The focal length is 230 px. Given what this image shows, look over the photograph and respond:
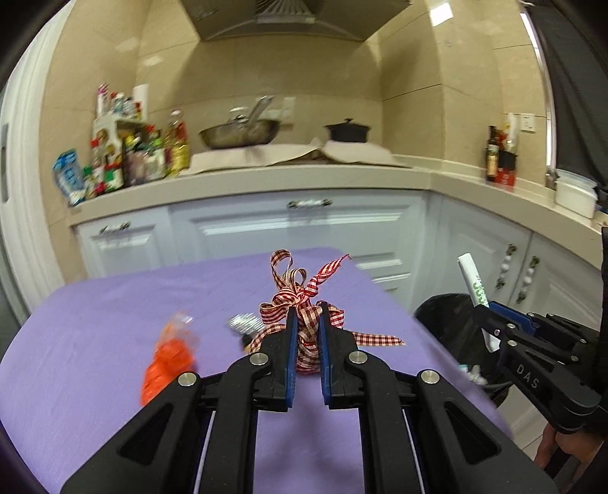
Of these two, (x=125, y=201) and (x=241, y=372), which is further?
(x=125, y=201)

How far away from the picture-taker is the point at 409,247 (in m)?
0.763

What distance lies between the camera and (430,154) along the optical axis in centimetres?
77.6

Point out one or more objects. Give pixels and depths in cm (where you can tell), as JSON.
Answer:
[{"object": "red-and-white checked ribbon", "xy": [304, 300], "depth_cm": 13.7}, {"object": "purple table", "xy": [95, 323]}]

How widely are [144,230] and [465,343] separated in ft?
2.940

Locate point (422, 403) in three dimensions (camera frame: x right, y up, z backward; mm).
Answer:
(35, -46, -55)

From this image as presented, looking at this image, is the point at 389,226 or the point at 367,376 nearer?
the point at 367,376

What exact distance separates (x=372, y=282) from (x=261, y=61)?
1150 millimetres

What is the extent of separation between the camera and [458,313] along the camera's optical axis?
0.451 meters

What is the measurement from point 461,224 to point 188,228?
2.564ft

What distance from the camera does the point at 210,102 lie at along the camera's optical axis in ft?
2.895

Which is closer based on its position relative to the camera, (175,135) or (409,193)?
(409,193)

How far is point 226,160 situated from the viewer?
661mm

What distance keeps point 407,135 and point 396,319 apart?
93.7 cm

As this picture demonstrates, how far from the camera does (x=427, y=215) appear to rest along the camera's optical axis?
71.5cm

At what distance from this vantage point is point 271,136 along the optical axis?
769 mm

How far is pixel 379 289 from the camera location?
1.204 feet

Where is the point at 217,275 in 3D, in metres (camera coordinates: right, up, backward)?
(-0.167, -0.037, -0.410)
